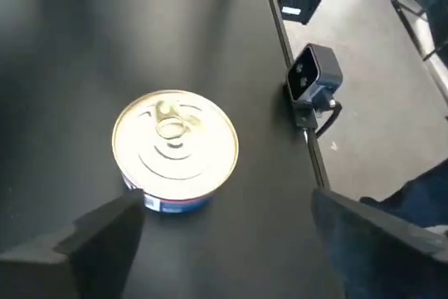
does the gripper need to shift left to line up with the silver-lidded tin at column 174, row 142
Yes.

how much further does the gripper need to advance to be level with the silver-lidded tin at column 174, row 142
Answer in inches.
Approximately 3.2 in.

